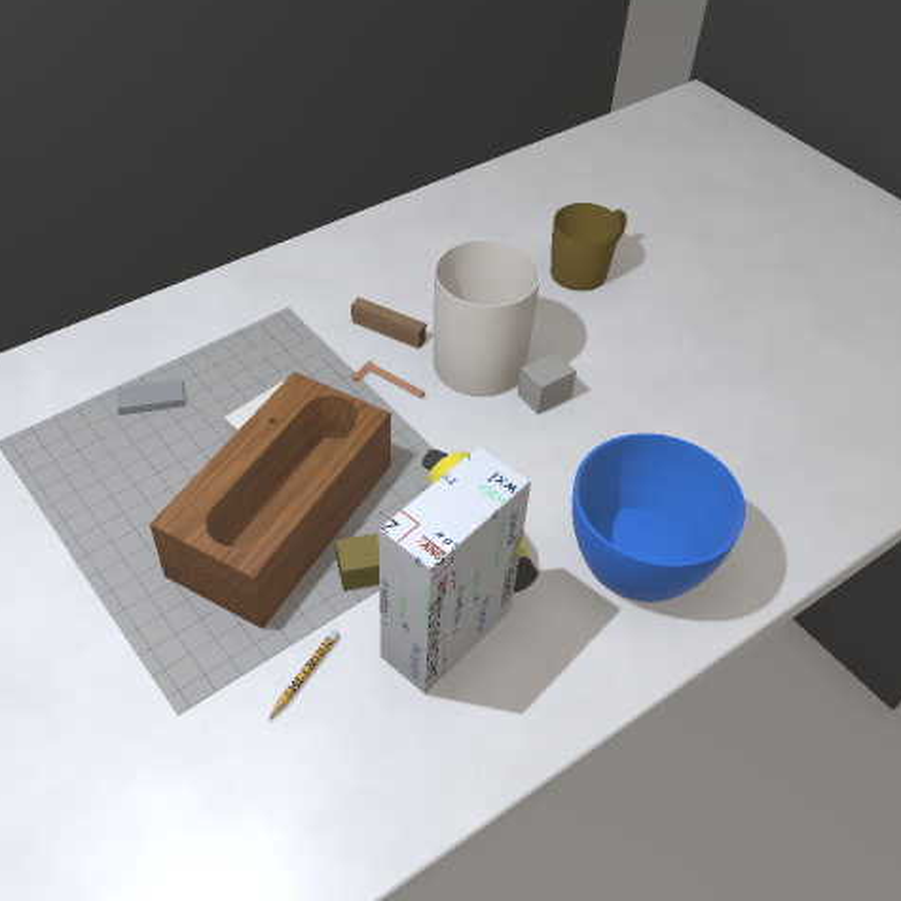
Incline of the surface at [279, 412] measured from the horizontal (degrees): 1
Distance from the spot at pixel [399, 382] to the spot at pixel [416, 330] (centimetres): 6.2
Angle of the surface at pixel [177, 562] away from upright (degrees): 0
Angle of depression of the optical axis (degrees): 48
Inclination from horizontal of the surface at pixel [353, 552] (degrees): 0
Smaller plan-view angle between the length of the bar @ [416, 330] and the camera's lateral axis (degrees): 28
